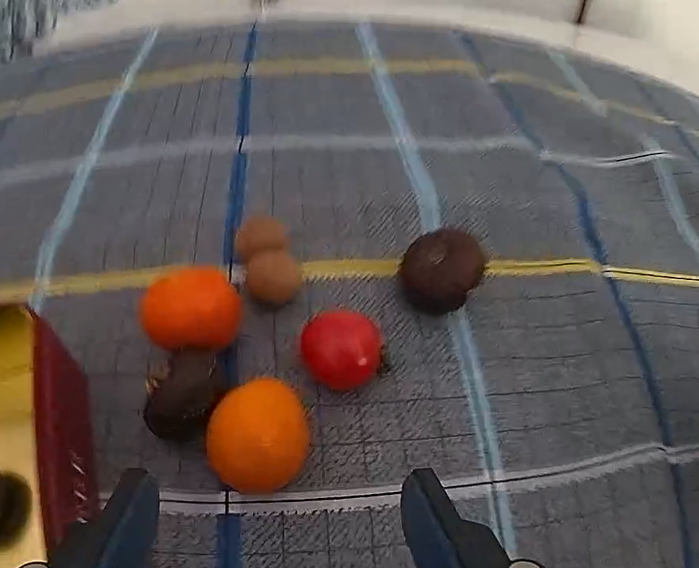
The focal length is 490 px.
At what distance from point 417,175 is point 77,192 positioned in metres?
0.207

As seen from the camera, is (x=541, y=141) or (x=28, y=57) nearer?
(x=541, y=141)

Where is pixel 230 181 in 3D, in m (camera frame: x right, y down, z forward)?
(-0.067, -0.060, 0.274)

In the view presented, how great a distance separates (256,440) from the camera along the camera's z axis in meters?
0.149

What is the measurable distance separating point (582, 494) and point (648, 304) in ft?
0.419

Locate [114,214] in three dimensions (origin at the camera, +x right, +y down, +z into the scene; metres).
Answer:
(-0.132, -0.043, 0.254)

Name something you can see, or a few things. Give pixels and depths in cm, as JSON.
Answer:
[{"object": "dark brown wrinkled fruit", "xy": [184, 391], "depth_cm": 15.9}, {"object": "red tomato-like fruit", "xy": [340, 349], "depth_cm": 18.2}, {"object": "gold-lined red toffee tin", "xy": [59, 391], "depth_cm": 14.7}, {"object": "grey plaid tablecloth", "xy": [565, 368], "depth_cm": 21.3}]

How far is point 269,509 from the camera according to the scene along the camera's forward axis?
0.164m

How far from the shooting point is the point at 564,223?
27.6 cm

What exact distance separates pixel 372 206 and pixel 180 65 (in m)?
0.237

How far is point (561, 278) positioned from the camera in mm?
248

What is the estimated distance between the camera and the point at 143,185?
270 millimetres

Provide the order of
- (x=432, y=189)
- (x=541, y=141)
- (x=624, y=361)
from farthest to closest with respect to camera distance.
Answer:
1. (x=541, y=141)
2. (x=432, y=189)
3. (x=624, y=361)

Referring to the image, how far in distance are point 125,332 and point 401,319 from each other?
12.7 centimetres

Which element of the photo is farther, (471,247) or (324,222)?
(324,222)

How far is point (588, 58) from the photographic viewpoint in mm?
474

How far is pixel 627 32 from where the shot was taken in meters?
0.663

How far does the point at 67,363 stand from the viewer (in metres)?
0.166
